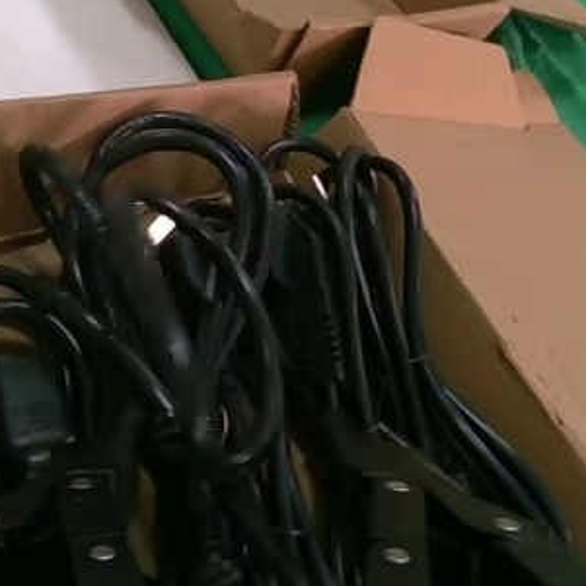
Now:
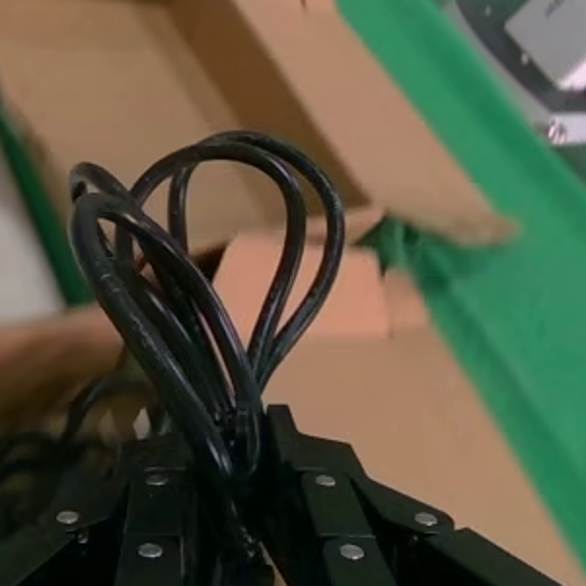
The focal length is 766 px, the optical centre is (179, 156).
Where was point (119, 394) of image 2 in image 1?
[293, 153]
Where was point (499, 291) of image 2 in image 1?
out of view
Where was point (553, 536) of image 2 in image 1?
out of view
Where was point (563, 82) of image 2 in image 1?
out of view
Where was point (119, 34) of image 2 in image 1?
out of view
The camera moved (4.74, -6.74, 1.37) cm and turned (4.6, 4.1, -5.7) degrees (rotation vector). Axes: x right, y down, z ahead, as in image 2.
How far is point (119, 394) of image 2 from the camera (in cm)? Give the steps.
In image 1: (293, 153)
Lens distortion: small
With the camera's turn undone = (293, 153) rotated by (-4.6, -4.1, 5.7) degrees = (235, 223)
Shift in y = 223 - 394 = -171 px
Pixels from centre = 223 - 156 = 67 px
Depth = (focal length * move down - pixels from centre * move ahead) / shift = (766 * (-6.74) - 67 * 1.37) / (-171) = (-5162.84 - 91.79) / (-171) = -5254.63 / (-171) = 30.7 cm
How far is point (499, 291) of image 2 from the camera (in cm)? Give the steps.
In image 1: out of view, so can't triangulate
Depth by eye: about 55.5 cm
